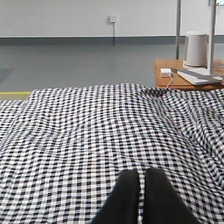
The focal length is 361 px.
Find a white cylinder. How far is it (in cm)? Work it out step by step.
Location: (196, 48)
Opposite edges: (195, 67), (196, 31)
Span in pixels = sqrt((196 - 195)^2 + (67 - 31)^2) = 36 px
True span ≈ 18.5 cm
Depth = focal length * true span / span in pixels = 361 * 18.5 / 36 = 185.5 cm
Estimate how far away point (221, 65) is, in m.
1.981
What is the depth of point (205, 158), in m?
1.003
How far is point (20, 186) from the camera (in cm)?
82.1
